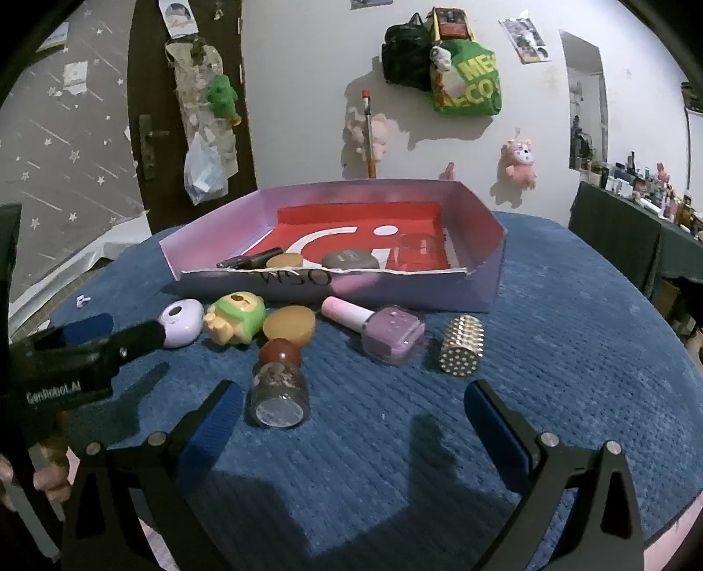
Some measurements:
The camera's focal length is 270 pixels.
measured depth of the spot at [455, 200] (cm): 33.1
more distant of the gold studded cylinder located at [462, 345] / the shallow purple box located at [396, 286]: shallow purple box
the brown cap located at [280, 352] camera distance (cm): 14.9
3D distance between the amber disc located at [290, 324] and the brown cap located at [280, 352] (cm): 3.4
